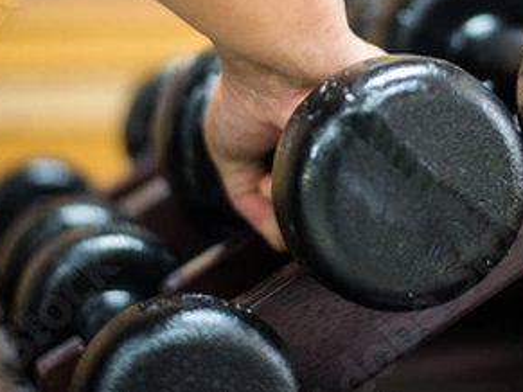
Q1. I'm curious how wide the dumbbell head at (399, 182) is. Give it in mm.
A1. 112 mm

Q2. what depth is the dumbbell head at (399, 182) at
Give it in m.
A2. 0.785 m

